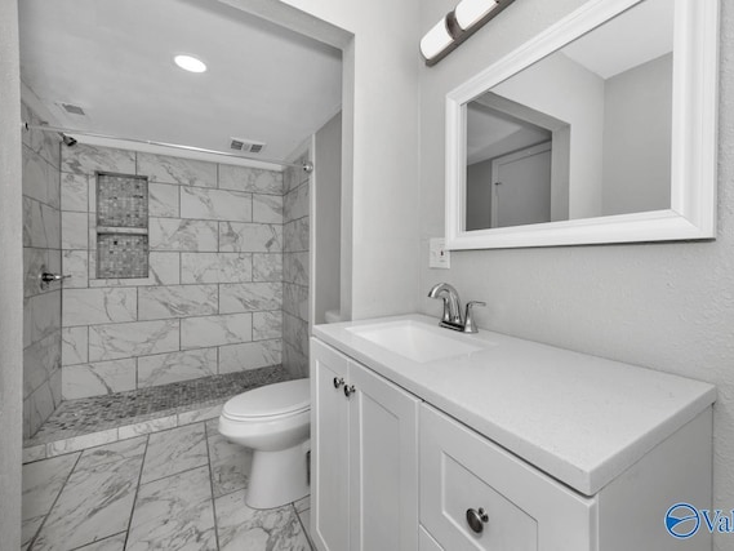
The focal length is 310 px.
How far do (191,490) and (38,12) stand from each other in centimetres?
227

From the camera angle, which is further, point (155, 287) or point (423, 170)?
point (155, 287)

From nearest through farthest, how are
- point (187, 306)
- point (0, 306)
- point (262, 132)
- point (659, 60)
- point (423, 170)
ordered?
point (659, 60) < point (0, 306) < point (423, 170) < point (262, 132) < point (187, 306)

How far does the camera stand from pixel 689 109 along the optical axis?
2.02ft

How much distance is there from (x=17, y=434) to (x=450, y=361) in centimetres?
129

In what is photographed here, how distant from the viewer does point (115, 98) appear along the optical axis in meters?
2.05

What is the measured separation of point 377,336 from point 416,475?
0.62m

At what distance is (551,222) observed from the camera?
35.6 inches

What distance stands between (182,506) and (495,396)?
5.75 feet

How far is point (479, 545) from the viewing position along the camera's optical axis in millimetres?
492

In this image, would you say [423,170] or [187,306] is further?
[187,306]

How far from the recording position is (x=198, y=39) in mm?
1519

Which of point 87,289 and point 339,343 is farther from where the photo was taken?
point 87,289

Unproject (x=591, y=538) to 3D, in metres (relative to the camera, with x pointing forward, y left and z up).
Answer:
(0.35, -0.27, -0.31)

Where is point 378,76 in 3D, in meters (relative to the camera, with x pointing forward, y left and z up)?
(1.39, -0.06, 0.89)

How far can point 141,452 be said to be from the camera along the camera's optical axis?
6.59 ft

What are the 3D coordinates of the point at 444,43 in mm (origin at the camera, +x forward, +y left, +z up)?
(1241, -321, 945)

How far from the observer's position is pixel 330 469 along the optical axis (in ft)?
3.46

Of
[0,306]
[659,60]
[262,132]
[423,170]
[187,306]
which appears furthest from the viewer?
[187,306]

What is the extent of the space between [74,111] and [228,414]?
91.1 inches

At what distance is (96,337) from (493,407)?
3.28 meters

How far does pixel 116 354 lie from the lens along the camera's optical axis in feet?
8.98

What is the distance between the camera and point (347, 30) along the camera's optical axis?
4.29 feet
